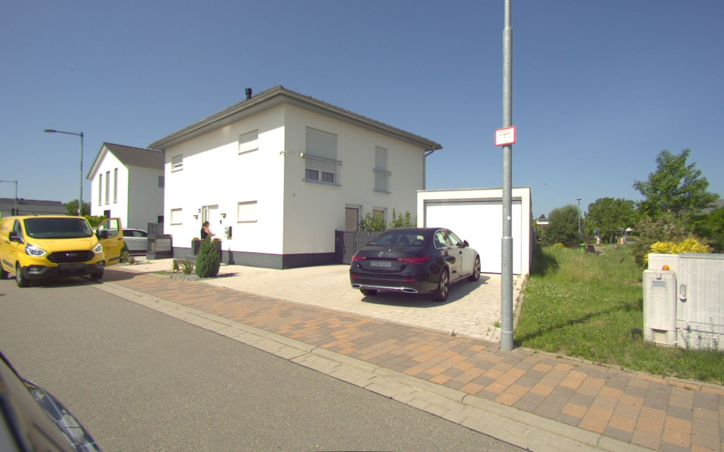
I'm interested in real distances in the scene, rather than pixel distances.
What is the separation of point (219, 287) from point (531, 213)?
8.74 m

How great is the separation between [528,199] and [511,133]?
22.8 feet

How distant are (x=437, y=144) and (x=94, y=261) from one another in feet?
50.2

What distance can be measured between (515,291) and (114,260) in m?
12.4

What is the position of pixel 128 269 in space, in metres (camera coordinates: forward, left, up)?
(14.59, 8.82, -1.69)

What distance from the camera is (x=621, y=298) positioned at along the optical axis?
7359mm

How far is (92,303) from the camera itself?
25.7 ft

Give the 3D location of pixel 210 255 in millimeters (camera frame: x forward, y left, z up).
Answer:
(11525, 4482, -903)

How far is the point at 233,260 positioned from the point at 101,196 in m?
19.2

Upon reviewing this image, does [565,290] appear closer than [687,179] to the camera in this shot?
Yes

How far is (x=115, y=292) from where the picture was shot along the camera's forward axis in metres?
9.33

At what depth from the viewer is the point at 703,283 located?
13.8ft

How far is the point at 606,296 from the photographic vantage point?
306 inches

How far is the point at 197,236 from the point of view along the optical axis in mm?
14446

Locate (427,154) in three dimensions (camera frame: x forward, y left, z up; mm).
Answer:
(19223, -3636, 3497)

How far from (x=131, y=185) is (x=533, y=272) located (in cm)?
2383

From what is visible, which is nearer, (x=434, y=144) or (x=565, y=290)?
(x=565, y=290)

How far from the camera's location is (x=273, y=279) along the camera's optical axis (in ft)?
35.1

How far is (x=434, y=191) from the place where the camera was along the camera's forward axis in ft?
38.7

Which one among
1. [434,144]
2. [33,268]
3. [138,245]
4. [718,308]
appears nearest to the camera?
[718,308]

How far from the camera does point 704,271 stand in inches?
166

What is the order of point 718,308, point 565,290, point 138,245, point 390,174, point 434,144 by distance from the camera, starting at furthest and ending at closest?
point 138,245 → point 434,144 → point 390,174 → point 565,290 → point 718,308

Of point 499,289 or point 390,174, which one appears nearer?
point 499,289
